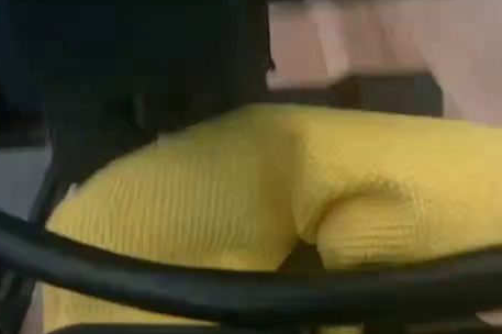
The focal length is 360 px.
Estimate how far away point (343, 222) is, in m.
0.08
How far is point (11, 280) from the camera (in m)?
0.18
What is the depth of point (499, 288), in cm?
4.7
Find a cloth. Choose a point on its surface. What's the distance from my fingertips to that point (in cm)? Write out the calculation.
Where the fingertips would meet: pixel (327, 248), depth ≈ 10.9 cm
Cloth: pixel (392, 187), depth ≈ 8.0 cm
Forward = object depth - fingertip depth = 8.0 - 10.9 = -2.9 cm
Right of the fingertips ≈ 1.2 cm
Down from the fingertips ≈ -1.9 cm
Distance = sqrt(forward^2 + right^2 + down^2) = sqrt((-2.9)^2 + 1.2^2 + (-1.9)^2) = 3.7 cm
